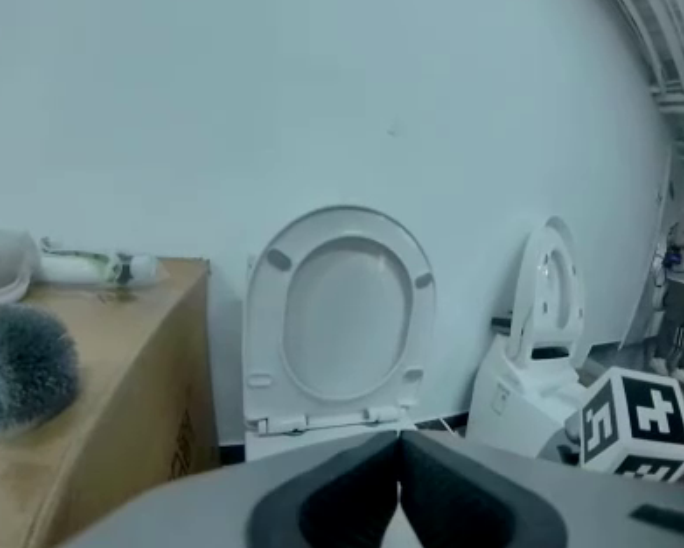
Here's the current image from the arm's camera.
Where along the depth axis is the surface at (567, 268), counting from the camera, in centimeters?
approximately 74.3 centimeters

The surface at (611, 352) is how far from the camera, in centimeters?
approximately 127.3 centimeters

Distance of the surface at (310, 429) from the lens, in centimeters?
approximately 46.2 centimeters

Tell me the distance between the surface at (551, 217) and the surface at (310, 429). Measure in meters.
approximately 0.996 meters

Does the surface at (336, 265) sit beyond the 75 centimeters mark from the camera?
no

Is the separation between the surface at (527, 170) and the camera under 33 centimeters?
no

